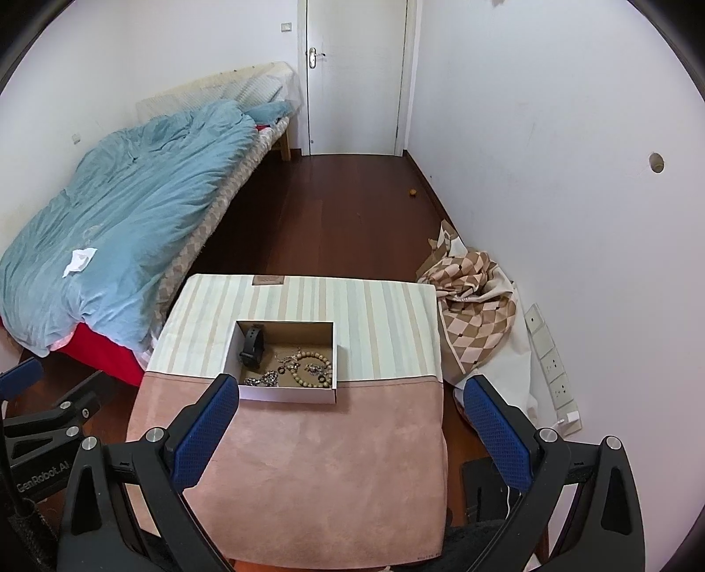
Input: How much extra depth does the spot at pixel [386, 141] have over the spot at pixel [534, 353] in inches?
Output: 57
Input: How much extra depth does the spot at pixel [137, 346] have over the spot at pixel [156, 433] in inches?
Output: 16
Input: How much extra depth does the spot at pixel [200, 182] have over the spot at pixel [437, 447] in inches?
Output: 15
